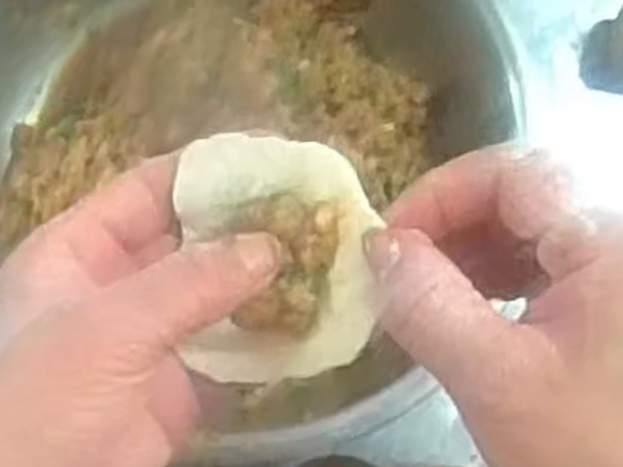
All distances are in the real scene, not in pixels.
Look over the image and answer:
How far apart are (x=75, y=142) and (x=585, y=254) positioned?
1.039ft

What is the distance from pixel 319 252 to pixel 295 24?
266mm

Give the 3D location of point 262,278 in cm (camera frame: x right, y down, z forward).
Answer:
(-1.3, 1.2, 29.0)

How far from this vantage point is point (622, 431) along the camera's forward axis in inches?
9.85

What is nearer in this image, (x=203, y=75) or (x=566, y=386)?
(x=566, y=386)

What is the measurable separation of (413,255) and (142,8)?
0.311m

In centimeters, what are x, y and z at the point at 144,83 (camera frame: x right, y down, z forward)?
(-7.9, -7.1, 50.5)

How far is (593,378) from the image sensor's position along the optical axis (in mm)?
252

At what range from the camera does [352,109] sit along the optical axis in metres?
0.494

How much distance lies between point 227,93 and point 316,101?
0.134 ft

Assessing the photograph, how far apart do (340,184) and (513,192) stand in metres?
0.055

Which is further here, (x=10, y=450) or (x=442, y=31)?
(x=442, y=31)

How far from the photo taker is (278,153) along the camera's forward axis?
31.0cm

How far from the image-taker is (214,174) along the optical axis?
313 millimetres

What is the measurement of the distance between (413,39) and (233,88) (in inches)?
4.66

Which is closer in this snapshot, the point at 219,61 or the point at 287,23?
the point at 219,61

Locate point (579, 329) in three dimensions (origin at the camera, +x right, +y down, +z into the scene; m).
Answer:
(0.063, 0.023, 0.256)

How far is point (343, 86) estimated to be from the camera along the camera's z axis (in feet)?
1.624

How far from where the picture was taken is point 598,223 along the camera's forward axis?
260 millimetres

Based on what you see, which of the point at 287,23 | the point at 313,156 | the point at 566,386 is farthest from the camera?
the point at 287,23

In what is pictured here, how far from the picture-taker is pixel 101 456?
0.895 ft

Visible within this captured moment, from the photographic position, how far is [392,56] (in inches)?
22.00

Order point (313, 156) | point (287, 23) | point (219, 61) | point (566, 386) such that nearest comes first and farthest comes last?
point (566, 386) < point (313, 156) < point (219, 61) < point (287, 23)
